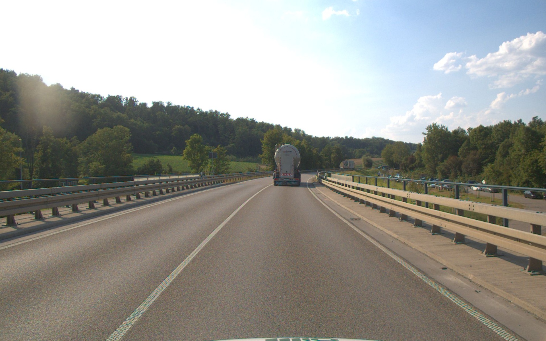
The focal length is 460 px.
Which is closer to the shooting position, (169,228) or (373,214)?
(169,228)

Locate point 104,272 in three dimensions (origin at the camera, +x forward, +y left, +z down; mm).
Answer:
(6758, 2550, 1476)

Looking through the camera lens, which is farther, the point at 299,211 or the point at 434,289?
the point at 299,211

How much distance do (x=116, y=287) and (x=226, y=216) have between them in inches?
355

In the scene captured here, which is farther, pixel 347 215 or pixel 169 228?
pixel 347 215

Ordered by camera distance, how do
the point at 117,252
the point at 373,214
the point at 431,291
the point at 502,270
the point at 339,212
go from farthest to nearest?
the point at 339,212 → the point at 373,214 → the point at 117,252 → the point at 502,270 → the point at 431,291

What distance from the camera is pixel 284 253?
28.0 ft

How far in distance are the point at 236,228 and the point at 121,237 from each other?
3011mm

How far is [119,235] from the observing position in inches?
415

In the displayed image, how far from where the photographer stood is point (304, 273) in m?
6.87

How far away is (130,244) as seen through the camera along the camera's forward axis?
932 centimetres

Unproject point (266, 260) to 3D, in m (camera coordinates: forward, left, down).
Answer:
(7.93, 0.19, 1.53)

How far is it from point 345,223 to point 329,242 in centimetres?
389

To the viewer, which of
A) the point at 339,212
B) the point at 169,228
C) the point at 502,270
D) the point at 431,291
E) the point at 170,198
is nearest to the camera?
the point at 431,291

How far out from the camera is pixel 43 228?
11.3 meters

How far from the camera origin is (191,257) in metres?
8.07

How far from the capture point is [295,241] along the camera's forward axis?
391 inches

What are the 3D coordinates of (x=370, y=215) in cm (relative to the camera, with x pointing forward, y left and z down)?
(1500, -304, 149)

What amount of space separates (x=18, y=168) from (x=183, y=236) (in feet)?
114

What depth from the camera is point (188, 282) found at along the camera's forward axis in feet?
20.8

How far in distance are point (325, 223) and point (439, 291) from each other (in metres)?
7.73

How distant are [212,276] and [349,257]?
9.00ft

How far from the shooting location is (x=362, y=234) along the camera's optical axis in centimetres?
1138
